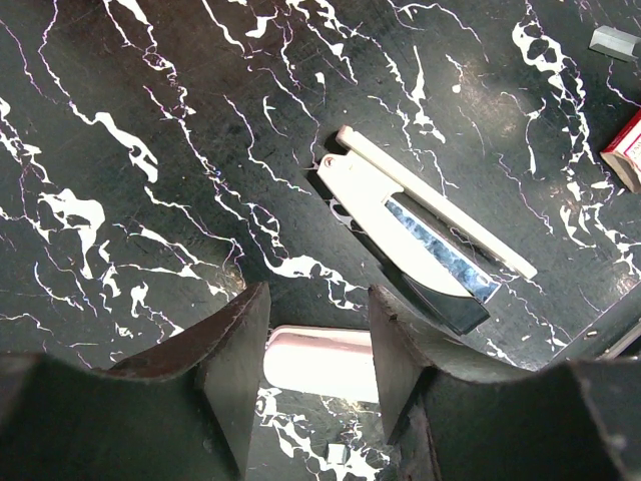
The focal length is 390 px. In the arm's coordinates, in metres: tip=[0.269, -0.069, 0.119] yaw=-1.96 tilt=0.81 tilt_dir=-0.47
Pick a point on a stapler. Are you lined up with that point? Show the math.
Stapler: at (364, 177)
Where the gripper would land, going straight down: (303, 263)
Gap right in the image ≈ 0.034 m
Gap up in the image ≈ 0.054 m
Image right, in the arm's axes = (cos(yaw), sin(yaw)) = (cos(-1.96), sin(-1.96)) = (-0.379, -0.925)
Image up, in the arm's axes = (-sin(yaw), cos(yaw)) = (0.925, -0.379)
Move = gap right × image right + gap up × image up = 0.034 × (-0.379, -0.925) + 0.054 × (0.925, -0.379) = (0.037, -0.052) m
Target = tip + move = (0.269, -0.069) + (0.037, -0.052) = (0.306, -0.121) m
Length of the move = √(0.037² + (-0.052)²) = 0.064 m
Lined up (within 0.02 m)? 0.064 ≥ 0.02, so no
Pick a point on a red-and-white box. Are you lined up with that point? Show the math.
Red-and-white box: at (622, 154)
Where the gripper would land, going straight down: (303, 263)
Gap right in the image ≈ 0.212 m
Gap up in the image ≈ 0.076 m
Image right, in the arm's axes = (cos(yaw), sin(yaw)) = (cos(-1.96), sin(-1.96)) = (-0.379, -0.925)
Image up, in the arm's axes = (-sin(yaw), cos(yaw)) = (0.925, -0.379)
Move = gap right × image right + gap up × image up = 0.212 × (-0.379, -0.925) + 0.076 × (0.925, -0.379) = (-0.010, -0.225) m
Target = tip + move = (0.269, -0.069) + (-0.010, -0.225) = (0.259, -0.294) m
Length of the move = √((-0.010)² + (-0.225)²) = 0.225 m
Lined up (within 0.02 m)? 0.225 ≥ 0.02, so no
